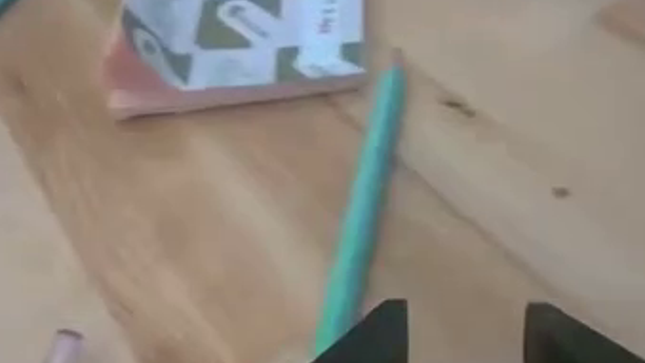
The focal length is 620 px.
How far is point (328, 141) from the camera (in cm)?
17.0
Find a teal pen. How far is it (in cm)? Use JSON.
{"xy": [358, 223], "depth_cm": 14.9}
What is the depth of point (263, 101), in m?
0.182
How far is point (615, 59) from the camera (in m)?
0.176
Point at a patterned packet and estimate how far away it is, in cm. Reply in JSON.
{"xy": [240, 14], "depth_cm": 19.5}
